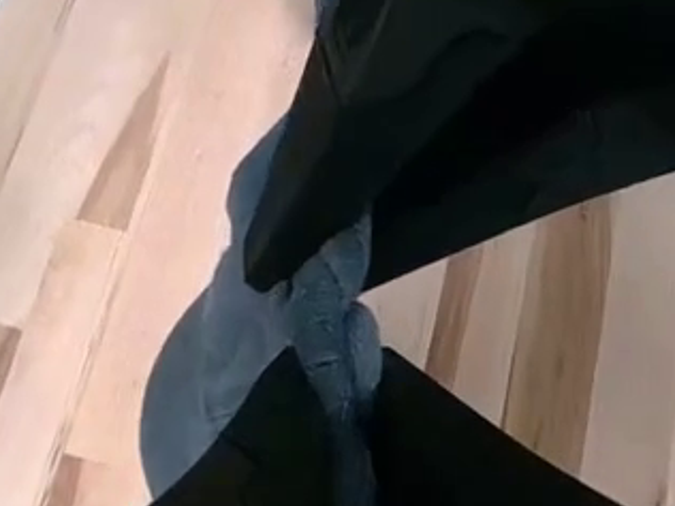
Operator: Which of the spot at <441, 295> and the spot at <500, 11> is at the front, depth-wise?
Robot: the spot at <500, 11>
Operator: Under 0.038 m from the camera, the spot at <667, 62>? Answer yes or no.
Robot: no
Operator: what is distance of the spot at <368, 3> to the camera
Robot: 0.090 m
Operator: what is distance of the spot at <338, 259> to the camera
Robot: 0.101 m
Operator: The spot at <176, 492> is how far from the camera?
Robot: 0.061 m
